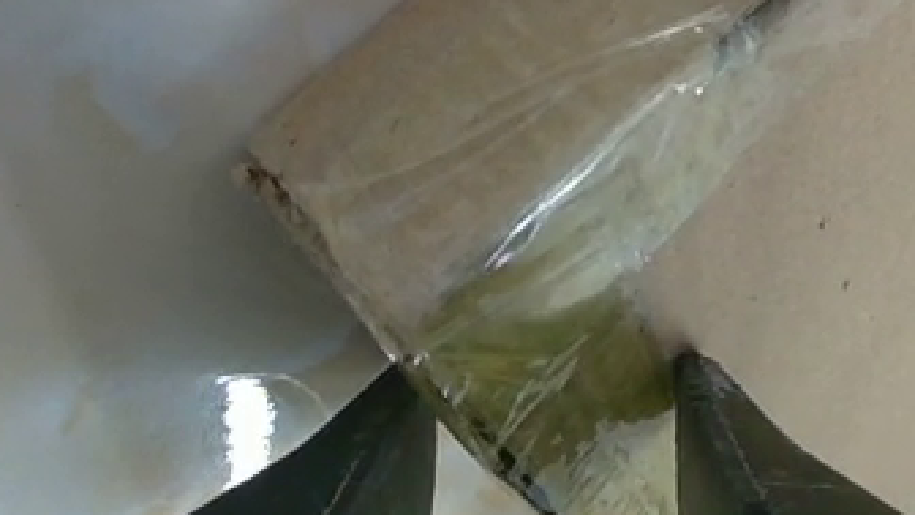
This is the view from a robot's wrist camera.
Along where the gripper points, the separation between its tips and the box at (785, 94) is 0.4 inches.
